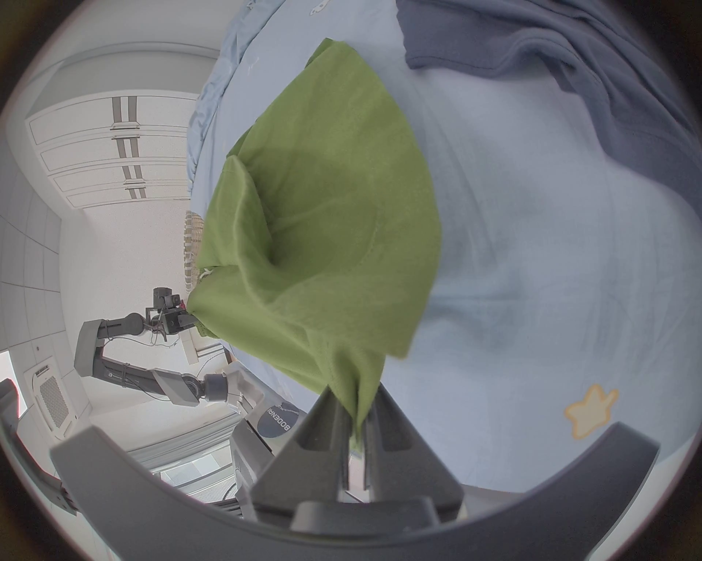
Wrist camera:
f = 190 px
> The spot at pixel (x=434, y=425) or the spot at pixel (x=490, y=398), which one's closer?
the spot at pixel (x=490, y=398)
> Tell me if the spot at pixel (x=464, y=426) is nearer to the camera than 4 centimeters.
no
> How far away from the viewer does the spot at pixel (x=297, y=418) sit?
about 25.5 centimeters
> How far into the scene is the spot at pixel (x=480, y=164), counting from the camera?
about 7.1 centimeters
